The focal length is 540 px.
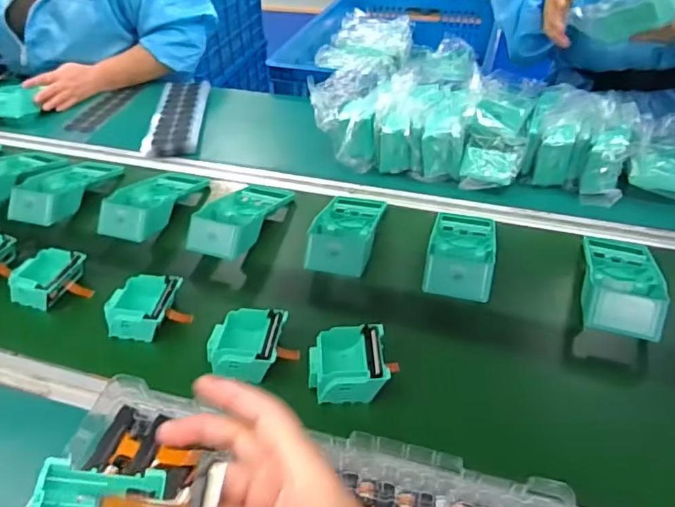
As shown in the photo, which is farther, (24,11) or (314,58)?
(314,58)

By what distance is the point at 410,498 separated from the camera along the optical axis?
16.30 inches

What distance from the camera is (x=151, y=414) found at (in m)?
0.453

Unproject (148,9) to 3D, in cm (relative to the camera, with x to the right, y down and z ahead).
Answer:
(-42.5, -54.9, 120.4)

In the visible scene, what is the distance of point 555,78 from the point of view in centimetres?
123.2

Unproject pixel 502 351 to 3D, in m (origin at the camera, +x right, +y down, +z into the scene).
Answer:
(0.201, 0.119, 0.660)

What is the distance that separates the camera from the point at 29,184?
854mm

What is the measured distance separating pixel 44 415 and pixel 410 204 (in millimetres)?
571

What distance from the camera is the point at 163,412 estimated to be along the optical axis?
0.453 metres

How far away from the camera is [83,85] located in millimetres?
1178

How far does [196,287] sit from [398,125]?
40.0 cm

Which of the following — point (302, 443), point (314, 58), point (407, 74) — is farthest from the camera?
point (314, 58)

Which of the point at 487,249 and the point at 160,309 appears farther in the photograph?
the point at 487,249

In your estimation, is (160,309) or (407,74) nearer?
(160,309)

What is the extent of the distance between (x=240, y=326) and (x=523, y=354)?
0.340 m

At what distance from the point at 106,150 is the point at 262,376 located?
64.9cm

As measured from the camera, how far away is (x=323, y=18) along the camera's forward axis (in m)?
1.635

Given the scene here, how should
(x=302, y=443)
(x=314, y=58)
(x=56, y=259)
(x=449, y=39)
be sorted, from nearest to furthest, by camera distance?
(x=302, y=443) < (x=56, y=259) < (x=314, y=58) < (x=449, y=39)

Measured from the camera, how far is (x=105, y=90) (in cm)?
120.9

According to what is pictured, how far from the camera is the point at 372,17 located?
5.750 feet

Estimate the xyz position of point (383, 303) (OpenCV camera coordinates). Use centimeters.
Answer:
(6.0, 6.4, 69.8)

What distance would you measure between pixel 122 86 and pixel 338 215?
2.382ft

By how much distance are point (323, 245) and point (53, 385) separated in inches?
13.70
